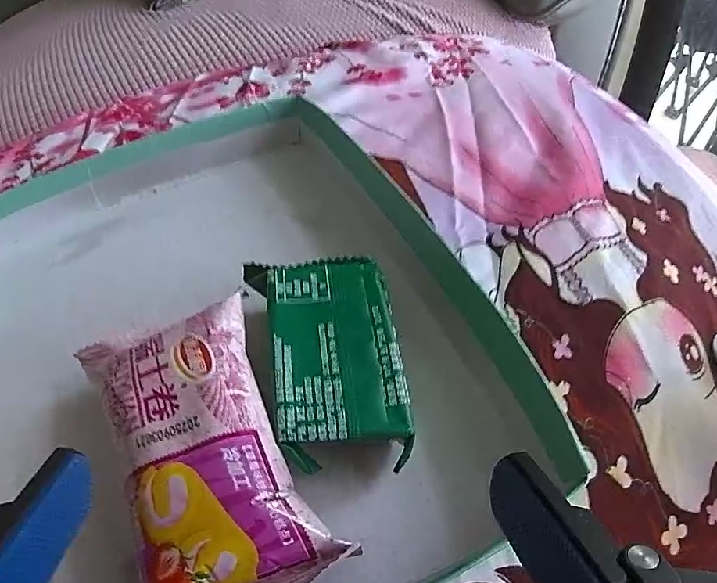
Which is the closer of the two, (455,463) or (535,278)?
(455,463)

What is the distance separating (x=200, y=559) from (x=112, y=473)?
66mm

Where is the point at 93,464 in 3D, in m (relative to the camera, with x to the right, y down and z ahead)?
(-0.095, 0.063, 0.147)

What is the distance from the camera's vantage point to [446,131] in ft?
0.93

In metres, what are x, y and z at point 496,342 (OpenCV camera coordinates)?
(0.048, 0.017, 0.163)

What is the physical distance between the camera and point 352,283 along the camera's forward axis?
0.17 metres

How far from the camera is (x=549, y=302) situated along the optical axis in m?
0.20

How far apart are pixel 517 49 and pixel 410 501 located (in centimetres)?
39.2

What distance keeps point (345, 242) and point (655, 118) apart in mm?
1458

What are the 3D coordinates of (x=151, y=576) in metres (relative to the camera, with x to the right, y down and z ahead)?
(-0.051, 0.074, 0.100)

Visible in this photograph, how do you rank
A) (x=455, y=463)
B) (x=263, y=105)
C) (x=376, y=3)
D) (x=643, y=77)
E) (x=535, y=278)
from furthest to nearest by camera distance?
1. (x=643, y=77)
2. (x=376, y=3)
3. (x=263, y=105)
4. (x=535, y=278)
5. (x=455, y=463)

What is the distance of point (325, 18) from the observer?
1.344 feet

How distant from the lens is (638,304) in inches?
7.85

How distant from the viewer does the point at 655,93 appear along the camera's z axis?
3.041ft

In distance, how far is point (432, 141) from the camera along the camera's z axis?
27.6cm

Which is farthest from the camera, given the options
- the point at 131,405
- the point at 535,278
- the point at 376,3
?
the point at 376,3

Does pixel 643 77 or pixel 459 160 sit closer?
pixel 459 160

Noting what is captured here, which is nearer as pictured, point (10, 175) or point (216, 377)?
point (216, 377)

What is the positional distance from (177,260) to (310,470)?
0.12 m

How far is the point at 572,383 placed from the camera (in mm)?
175

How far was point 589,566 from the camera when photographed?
2.64 inches

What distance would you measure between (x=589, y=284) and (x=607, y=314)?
0.02 metres

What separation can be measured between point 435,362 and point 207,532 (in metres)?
0.10
